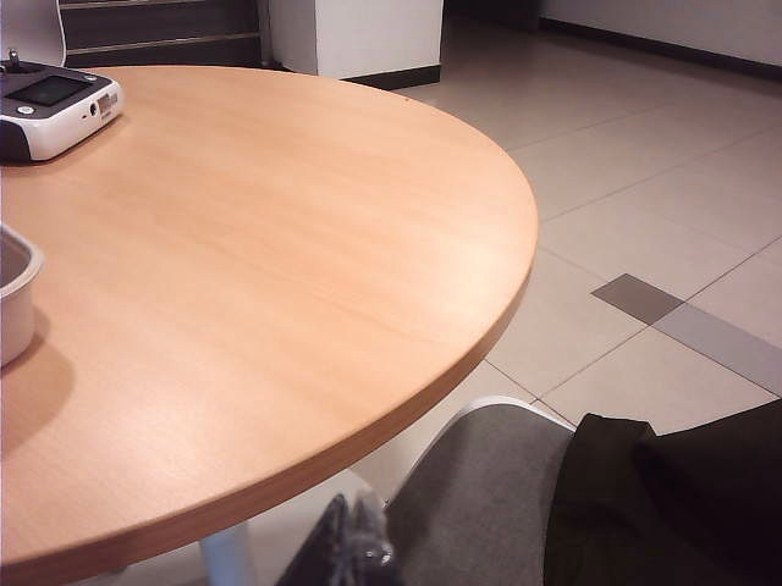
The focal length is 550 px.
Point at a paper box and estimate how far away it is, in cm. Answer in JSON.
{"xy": [15, 294], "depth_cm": 27.6}
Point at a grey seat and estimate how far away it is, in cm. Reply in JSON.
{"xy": [489, 501], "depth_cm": 57.7}
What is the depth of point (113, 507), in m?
0.237
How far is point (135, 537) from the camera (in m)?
0.233
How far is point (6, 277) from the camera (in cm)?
33.3
